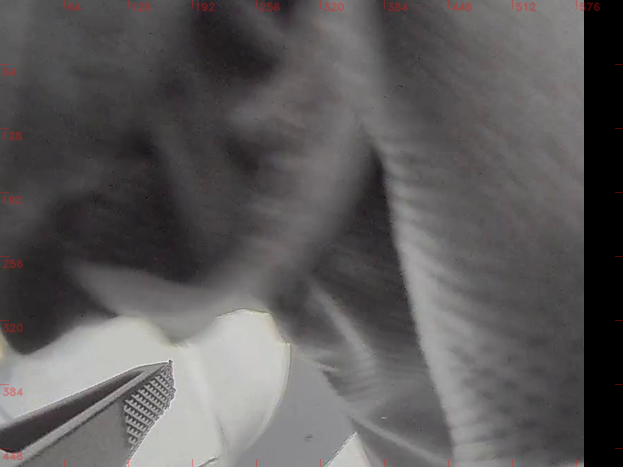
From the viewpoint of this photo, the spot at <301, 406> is 28.0 cm away.
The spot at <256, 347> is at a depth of 26.6 cm.
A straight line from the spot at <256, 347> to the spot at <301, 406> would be 6.4 cm long.
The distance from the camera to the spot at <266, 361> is 26.9 cm.
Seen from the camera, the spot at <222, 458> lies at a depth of 28.9 cm.
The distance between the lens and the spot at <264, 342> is 26.6 cm.
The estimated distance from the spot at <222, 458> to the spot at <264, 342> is 12.2 cm.
